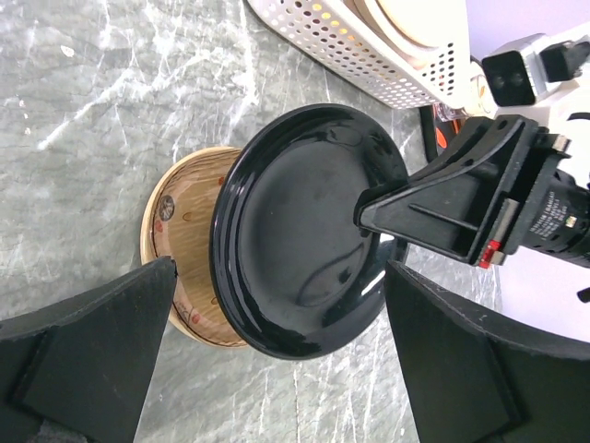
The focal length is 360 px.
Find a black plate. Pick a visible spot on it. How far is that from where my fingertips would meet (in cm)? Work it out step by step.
Where the fingertips would meet: pixel (279, 266), depth ≈ 14.9 cm
Black plate: pixel (295, 231), depth ≈ 21.8 cm
Ahead = object depth - fingertip depth = 21.8 - 14.9 = 6.9 cm
Right of the fingertips ≈ 0.7 cm
Down from the fingertips ≈ -1.3 cm
Total distance = √(ahead² + right² + down²) = √(6.9² + 0.7² + (-1.3)²) = 7.1 cm
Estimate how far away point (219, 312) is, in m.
0.271
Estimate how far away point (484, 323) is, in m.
0.082
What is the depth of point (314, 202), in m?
0.223
